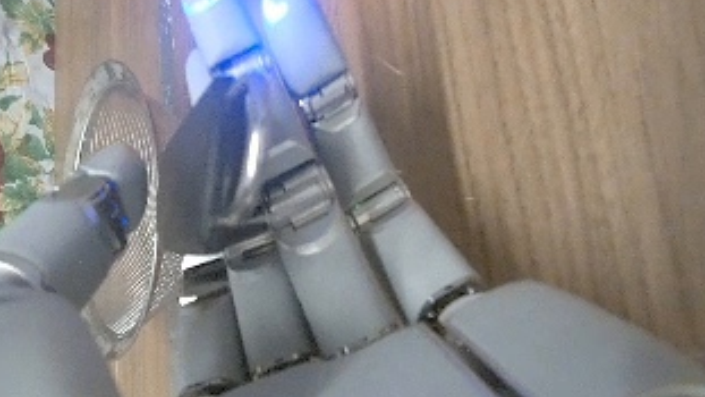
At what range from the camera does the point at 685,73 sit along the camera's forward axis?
0.454 feet

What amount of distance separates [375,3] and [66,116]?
399 millimetres

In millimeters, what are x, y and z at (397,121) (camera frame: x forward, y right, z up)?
(195, 15, 25)

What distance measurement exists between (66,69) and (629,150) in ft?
1.674

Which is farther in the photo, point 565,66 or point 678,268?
point 565,66

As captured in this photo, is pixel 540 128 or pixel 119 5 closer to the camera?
pixel 540 128

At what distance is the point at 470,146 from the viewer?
0.174m

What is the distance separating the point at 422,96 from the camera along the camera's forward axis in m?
0.189

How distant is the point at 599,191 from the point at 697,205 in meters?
0.021

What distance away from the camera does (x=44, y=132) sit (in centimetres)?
50.0

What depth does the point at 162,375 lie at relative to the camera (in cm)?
30.1

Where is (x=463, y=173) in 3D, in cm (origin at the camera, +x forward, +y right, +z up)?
(17.5, 3.4, 0.7)

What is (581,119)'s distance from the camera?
152 millimetres

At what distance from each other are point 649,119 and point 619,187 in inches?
0.64

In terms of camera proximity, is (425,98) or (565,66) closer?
(565,66)

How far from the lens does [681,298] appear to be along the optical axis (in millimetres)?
133

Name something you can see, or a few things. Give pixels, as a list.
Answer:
- mesh bowl (139, 286)

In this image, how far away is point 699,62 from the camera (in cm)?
13.7
